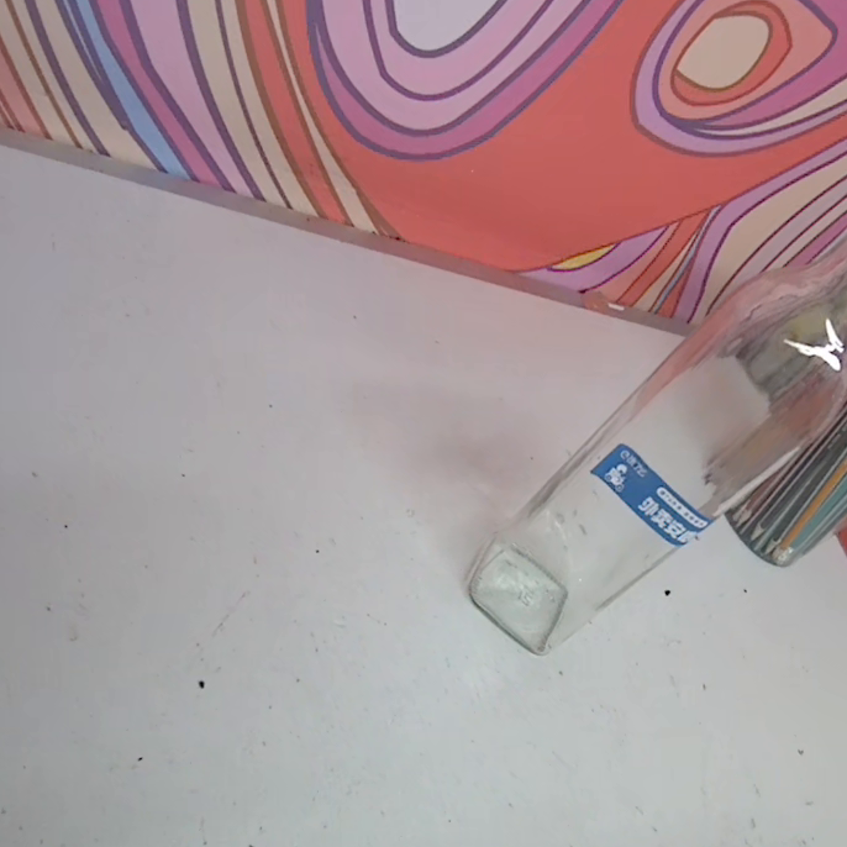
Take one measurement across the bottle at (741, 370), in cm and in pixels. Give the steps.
True span ≈ 5.8 cm
Edges: (697, 328), (813, 439)
Span in the image = √((813 - 697)² + (439 - 328)²) = 161 px
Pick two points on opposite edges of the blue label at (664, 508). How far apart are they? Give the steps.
True span ≈ 4.9 cm
Edges: (606, 457), (697, 537)
Span in the image = √((697 - 606)² + (537 - 457)²) = 121 px
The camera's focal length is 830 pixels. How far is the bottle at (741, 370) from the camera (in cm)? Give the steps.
Distance from the camera = focal length · true span / span in the image = 830 · 5.8 / 161 = 29.9 cm
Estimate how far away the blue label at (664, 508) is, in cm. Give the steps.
Distance from the camera = focal length · true span / span in the image = 830 · 4.9 / 121 = 33.6 cm
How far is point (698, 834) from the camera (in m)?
0.421
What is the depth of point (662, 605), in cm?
50.0
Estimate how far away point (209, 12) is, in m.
0.402
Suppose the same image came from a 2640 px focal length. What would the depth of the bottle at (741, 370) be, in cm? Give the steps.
Distance from the camera = focal length · true span / span in the image = 2640 · 5.8 / 161 = 95.1 cm
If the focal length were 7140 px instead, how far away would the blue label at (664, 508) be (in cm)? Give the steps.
Distance from the camera = focal length · true span / span in the image = 7140 · 4.9 / 121 = 289.1 cm
